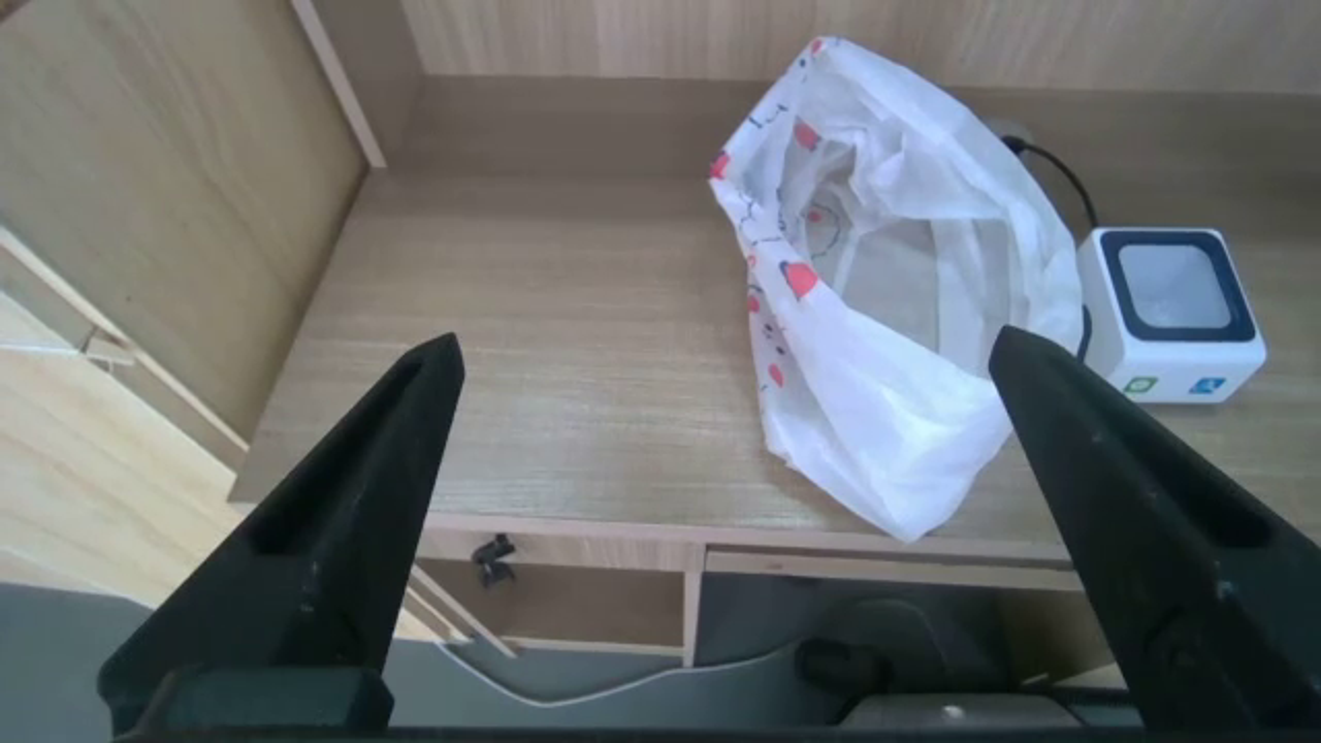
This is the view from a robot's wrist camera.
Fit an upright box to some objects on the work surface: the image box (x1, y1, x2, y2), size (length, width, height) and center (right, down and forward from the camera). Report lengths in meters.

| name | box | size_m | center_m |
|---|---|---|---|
| white plastic bag | [710, 37, 1082, 541] | [0.290, 0.250, 0.118] | [0.143, -0.072, 0.464] |

